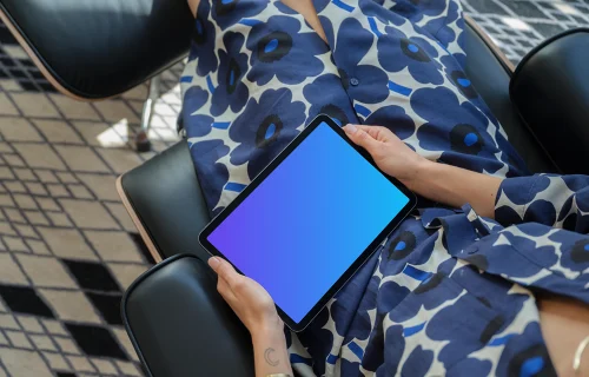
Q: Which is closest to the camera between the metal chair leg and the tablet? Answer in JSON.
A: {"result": "tablet"}
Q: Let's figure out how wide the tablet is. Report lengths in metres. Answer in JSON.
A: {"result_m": 0.20}
